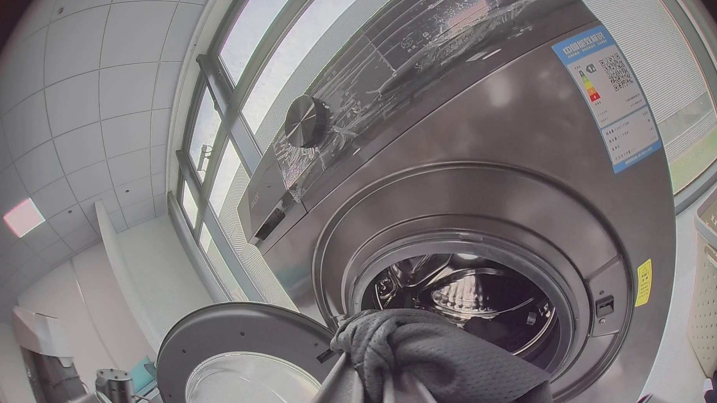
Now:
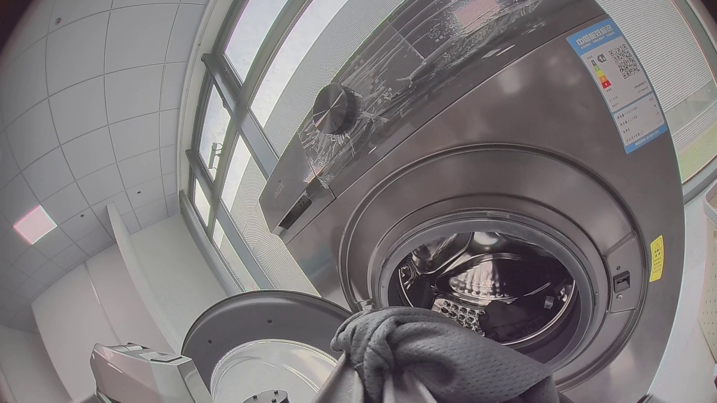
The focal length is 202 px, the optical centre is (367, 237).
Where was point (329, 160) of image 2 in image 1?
[300, 174]
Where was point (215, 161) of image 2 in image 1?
[204, 163]
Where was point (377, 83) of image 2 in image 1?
[347, 96]
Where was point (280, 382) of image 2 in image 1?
[253, 396]
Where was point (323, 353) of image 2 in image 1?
[297, 368]
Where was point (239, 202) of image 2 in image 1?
[227, 206]
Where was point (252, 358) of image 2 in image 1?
[225, 370]
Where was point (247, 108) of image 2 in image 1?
[238, 112]
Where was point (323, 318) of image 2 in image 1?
[296, 333]
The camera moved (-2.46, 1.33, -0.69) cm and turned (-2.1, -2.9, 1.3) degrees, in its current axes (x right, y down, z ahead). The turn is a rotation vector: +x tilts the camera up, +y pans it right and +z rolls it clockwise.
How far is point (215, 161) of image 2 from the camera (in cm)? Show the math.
Same point in image 1: (204, 163)
Lens distortion: too large to triangulate
Depth ≈ 191.1 cm
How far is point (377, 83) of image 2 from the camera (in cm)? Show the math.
Same point in image 1: (347, 96)
Lens distortion: too large to triangulate
Depth ≈ 17.6 cm
